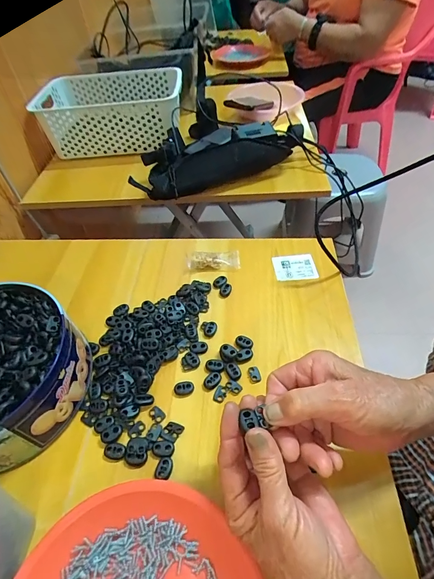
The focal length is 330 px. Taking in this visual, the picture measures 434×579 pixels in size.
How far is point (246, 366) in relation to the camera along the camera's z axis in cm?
38.3

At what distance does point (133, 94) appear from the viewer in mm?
844

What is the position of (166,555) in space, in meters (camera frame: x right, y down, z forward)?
(-0.041, 0.218, 0.271)

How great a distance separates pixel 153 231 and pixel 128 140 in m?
0.693

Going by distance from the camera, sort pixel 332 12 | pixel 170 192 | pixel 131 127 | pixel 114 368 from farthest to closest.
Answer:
1. pixel 332 12
2. pixel 131 127
3. pixel 170 192
4. pixel 114 368

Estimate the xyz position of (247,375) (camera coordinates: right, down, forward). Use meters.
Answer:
(0.035, 0.098, 0.377)

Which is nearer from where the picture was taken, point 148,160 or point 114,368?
point 114,368

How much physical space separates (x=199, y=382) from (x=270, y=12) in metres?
1.283

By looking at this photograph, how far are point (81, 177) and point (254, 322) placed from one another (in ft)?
1.941

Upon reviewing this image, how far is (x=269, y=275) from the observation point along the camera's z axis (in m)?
0.481

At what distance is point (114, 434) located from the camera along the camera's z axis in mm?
335

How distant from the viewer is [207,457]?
323 millimetres

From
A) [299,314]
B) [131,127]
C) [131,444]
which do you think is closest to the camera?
[131,444]

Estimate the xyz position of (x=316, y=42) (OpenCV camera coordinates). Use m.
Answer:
(0.317, -0.784, 1.051)

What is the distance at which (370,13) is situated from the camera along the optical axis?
986 millimetres

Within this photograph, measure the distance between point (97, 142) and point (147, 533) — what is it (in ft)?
2.344

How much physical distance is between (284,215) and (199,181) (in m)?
0.727

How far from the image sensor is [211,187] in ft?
2.067

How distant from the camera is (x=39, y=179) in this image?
76.7 cm

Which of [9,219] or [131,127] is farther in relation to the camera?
[131,127]

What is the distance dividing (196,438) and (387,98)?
141.7 centimetres

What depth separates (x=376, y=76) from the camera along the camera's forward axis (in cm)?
114.8

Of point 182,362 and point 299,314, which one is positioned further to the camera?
point 299,314
